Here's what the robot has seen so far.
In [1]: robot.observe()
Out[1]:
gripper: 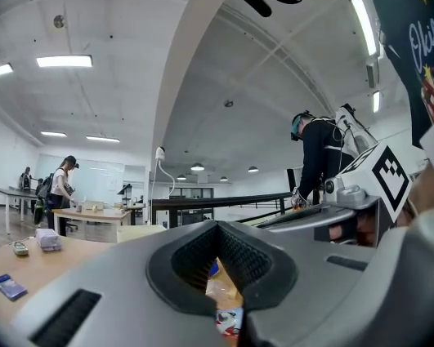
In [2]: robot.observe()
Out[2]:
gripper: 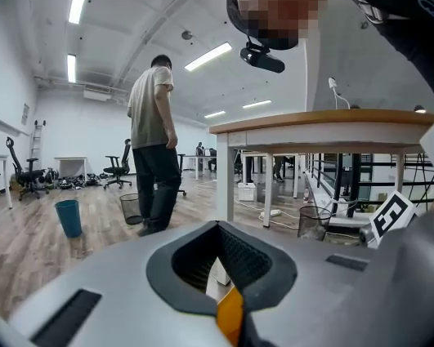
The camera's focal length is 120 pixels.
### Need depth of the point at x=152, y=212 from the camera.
It's about 0.77 metres away.

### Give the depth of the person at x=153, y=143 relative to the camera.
0.73 metres, roughly.

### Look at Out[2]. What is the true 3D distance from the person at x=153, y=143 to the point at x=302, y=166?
Just about 5.67 metres.

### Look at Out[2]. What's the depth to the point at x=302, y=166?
The depth is 4.66 metres.

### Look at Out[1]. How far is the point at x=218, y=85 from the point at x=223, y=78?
My estimate is 0.23 metres.

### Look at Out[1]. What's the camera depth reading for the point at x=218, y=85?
About 2.48 metres from the camera.

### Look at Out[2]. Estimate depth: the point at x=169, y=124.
I'd say 0.70 metres.

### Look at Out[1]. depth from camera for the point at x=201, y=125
The depth is 3.94 metres.

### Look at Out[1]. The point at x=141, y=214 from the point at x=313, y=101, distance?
I get 7.49 metres.

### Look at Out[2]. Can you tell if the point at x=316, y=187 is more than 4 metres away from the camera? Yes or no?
No.

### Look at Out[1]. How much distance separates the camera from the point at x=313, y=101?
Somewhere near 2.80 metres.

